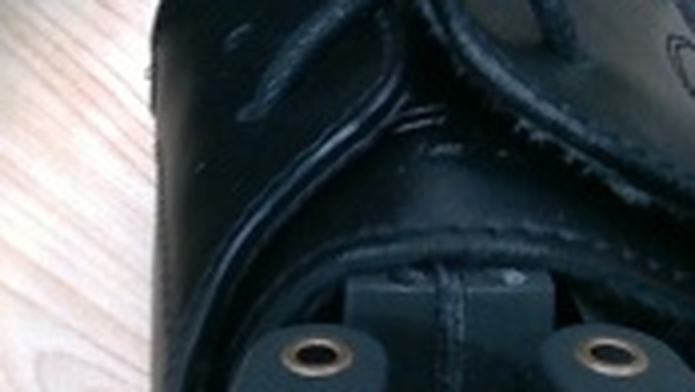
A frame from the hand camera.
Out of point (529, 334) and point (41, 206), closest to the camera is point (529, 334).
Out of point (93, 142) and point (297, 58), closest to the camera is point (297, 58).
Out of point (309, 390) and point (121, 378), closest to the camera is point (309, 390).
